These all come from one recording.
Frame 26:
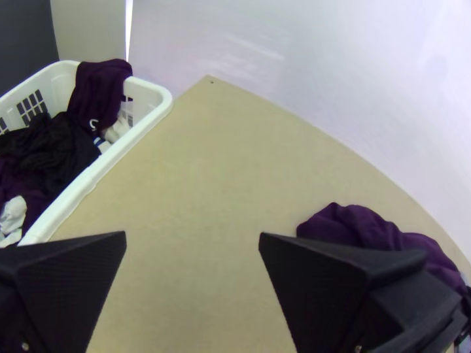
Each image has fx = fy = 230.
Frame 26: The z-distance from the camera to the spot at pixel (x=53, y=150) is 0.355 m.
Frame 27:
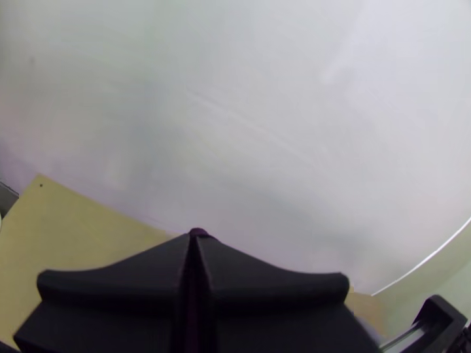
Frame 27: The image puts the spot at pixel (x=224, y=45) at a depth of 0.334 m.
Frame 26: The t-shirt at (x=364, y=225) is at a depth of 0.272 m.
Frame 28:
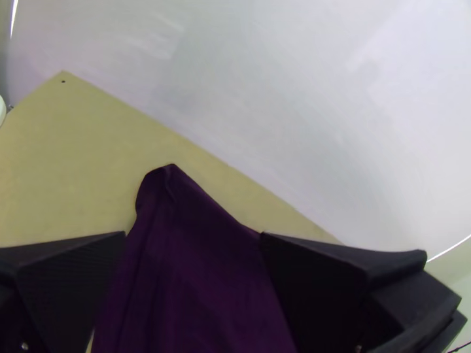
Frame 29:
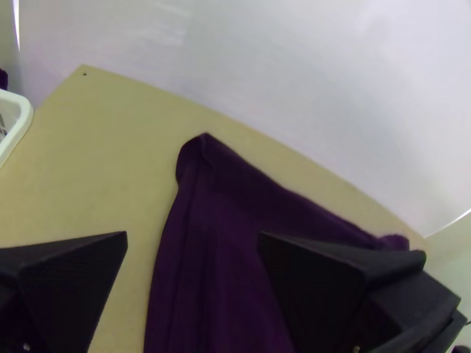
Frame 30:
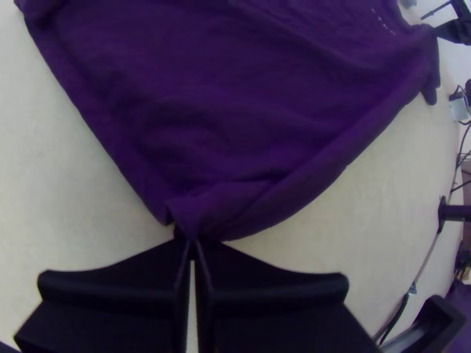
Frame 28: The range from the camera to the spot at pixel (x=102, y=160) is 0.252 m.
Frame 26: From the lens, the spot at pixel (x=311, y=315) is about 0.067 m away.
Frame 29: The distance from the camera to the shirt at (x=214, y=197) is 0.281 m.
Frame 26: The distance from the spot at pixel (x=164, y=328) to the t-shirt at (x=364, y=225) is 0.277 m.
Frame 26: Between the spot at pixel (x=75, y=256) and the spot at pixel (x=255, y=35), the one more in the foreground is the spot at pixel (x=75, y=256).
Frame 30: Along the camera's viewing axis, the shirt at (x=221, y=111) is 0.144 m out.
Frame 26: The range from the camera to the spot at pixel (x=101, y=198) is 0.243 m.
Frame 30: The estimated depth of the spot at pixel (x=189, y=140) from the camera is 0.138 m.
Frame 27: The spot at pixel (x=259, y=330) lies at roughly 0.036 m from the camera.
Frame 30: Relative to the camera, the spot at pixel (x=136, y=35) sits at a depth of 0.134 m.
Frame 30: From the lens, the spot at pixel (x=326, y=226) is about 0.177 m away.
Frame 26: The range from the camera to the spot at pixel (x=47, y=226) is 0.188 m.
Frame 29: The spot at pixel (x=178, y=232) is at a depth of 0.239 m.
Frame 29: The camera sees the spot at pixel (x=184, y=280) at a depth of 0.216 m.
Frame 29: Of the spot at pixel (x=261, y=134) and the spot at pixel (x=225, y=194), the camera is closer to the spot at pixel (x=225, y=194).
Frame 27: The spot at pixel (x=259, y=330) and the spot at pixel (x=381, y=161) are 0.562 m apart.
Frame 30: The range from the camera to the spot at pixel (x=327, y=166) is 0.164 m.
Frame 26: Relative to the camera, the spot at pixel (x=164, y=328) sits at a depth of 0.183 m.
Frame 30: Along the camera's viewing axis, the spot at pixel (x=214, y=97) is 0.146 m out.
